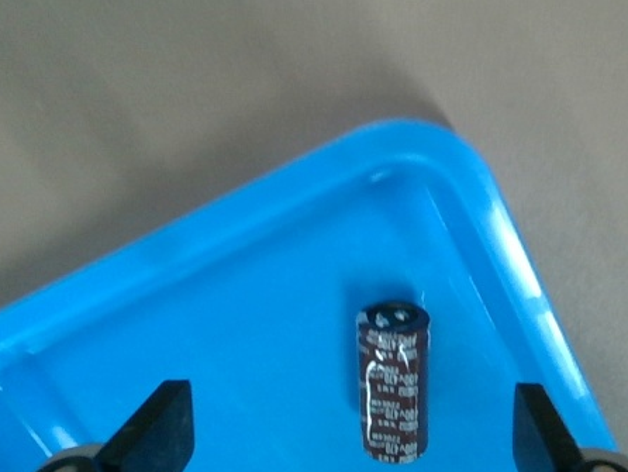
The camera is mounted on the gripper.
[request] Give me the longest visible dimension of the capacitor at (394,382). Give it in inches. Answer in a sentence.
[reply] A ruler laid along the capacitor at (394,382) would read about 2.6 in.
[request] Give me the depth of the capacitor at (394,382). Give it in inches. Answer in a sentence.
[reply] Looking through the camera, the capacitor at (394,382) is about 8.4 in away.
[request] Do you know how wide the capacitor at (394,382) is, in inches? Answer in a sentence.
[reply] The capacitor at (394,382) is approximately 1.0 in in width.
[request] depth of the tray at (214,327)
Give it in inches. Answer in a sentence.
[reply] From the viewpoint of this photo, the tray at (214,327) is 9.4 in away.
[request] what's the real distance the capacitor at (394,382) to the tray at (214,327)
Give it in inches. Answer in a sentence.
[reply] In the real scene, the capacitor at (394,382) and the tray at (214,327) are separated by 3.3 in, point to point.
